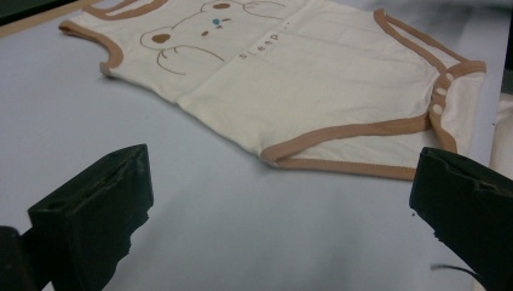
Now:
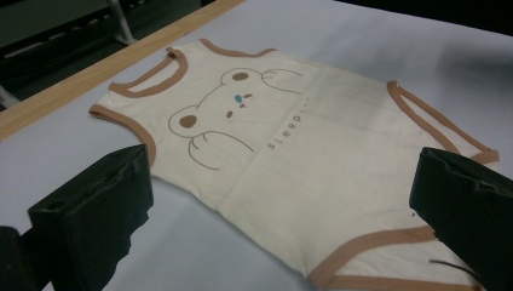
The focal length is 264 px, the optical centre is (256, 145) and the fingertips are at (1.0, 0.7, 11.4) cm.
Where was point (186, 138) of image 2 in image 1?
[156, 50]
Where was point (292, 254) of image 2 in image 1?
[249, 137]
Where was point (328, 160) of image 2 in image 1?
[302, 69]
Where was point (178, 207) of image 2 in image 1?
[136, 102]
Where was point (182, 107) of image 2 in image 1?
[156, 27]
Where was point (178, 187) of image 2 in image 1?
[140, 86]
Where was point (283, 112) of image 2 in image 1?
[261, 32]
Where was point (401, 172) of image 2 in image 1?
[378, 79]
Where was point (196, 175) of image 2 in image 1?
[160, 77]
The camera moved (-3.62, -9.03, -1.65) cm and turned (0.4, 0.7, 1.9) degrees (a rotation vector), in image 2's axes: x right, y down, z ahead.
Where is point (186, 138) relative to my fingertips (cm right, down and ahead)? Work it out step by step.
Same point in image 1: (156, 50)
Lens distortion: small
With the camera's turn undone = (156, 50) rotated by (-0.4, -0.7, -1.9) degrees = (149, 55)
Shift in y = 55 - 138 = -83 px
Pixels from centre = 55 - 145 = -90 px
Depth = (focal length × move down - pixels from centre × move ahead) / shift = (264 × (-9.03) - (-90) × (-1.65)) / (-83) = (-2383.92 - 148.5) / (-83) = -2532.42 / (-83) = 30.5 cm
Right of the camera = (x - centre x) × depth / focal length = (186 - 256) × 30.5 / 264 = -8.1 cm
Down from the camera = (y - centre y) × depth / focal length = (138 - 145) × 30.5 / 264 = -0.8 cm
Offset = (right, down, depth) - fingertips = (-8.1, -0.8, 30.5) - (1.0, 0.7, 11.4) = (-9.1, -1.5, 19.1) cm
Between the fingers? no
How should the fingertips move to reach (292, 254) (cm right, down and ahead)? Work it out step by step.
Same point in image 1: (249, 137)
Lens distortion: small
With the camera's turn undone = (249, 137) rotated by (-0.4, -0.7, -1.9) degrees = (246, 139)
Shift in y = 139 - 254 = -115 px
Pixels from centre = 139 - 145 = -6 px
Depth = (focal length × move down - pixels from centre × move ahead) / shift = (264 × (-9.03) - (-6) × (-1.65)) / (-115) = (-2383.92 - 9.9) / (-115) = -2393.82 / (-115) = 20.8 cm
Right of the camera = (x - centre x) × depth / focal length = (292 - 256) × 20.8 / 264 = 2.8 cm
Down from the camera = (y - centre y) × depth / focal length = (254 - 145) × 20.8 / 264 = 8.6 cm
Offset = (right, down, depth) - fingertips = (2.8, 8.6, 20.8) - (1.0, 0.7, 11.4) = (1.8, 7.9, 9.4) cm
Between the fingers? no
